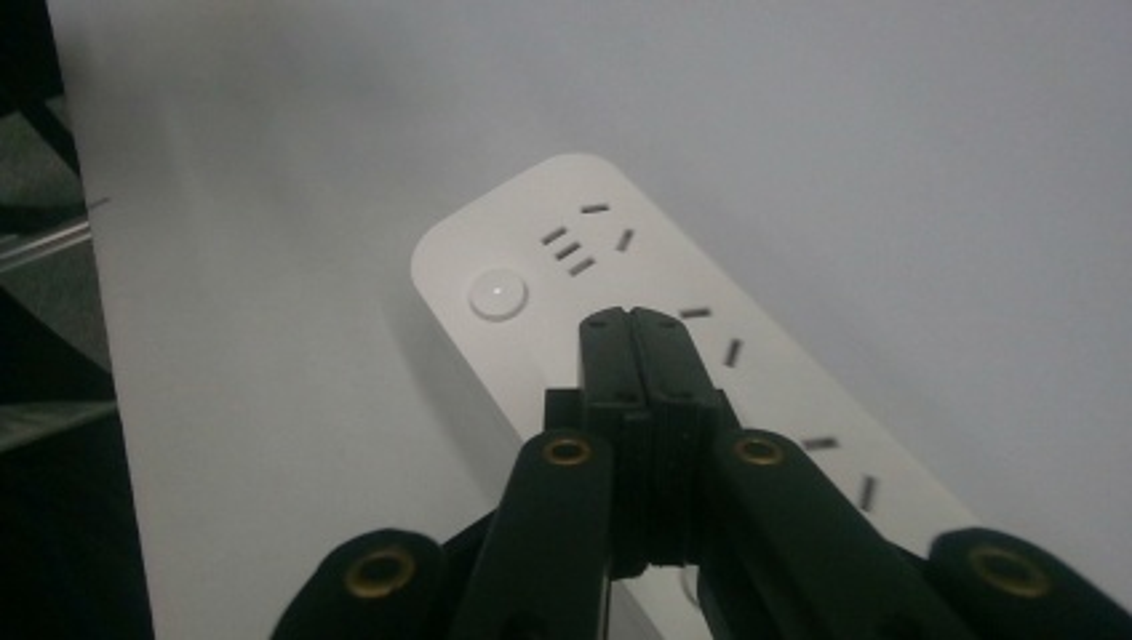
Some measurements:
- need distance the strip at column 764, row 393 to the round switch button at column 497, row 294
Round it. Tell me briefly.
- Straight line: 3 inches.
